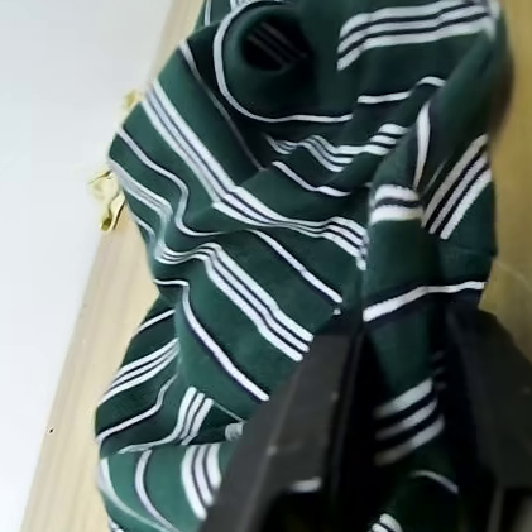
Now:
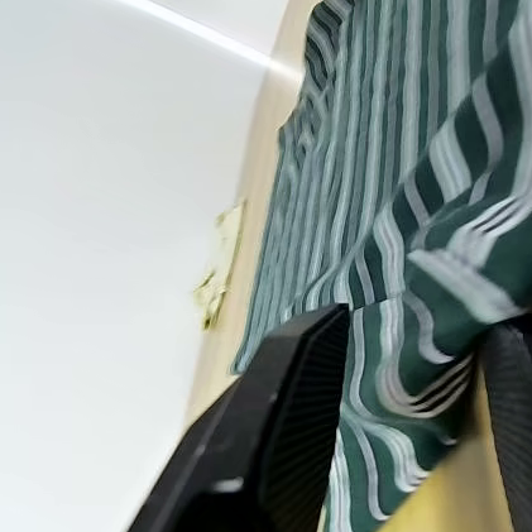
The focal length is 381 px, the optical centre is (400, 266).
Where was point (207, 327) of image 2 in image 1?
[107, 228]
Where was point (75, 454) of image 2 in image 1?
out of view
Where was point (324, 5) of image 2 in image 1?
out of view
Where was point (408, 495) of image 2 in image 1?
hidden
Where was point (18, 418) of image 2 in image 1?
out of view
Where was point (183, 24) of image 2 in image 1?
out of view
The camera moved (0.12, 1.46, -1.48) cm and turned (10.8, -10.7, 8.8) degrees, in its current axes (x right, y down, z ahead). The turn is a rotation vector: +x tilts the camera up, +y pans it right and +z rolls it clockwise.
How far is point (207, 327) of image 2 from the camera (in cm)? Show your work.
Match in image 1: (107, 228)
Lens distortion: small
Without the rotation = (107, 228) rotated by (-10.8, 10.7, -8.8) degrees = (208, 336)
Disparity in y = 336 - 327 = 9 px, too small to triangulate
Estimated depth ≈ 63.6 cm
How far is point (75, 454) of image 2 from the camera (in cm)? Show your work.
Match in image 1: out of view, so can't triangulate
Estimated depth ≈ 53.3 cm
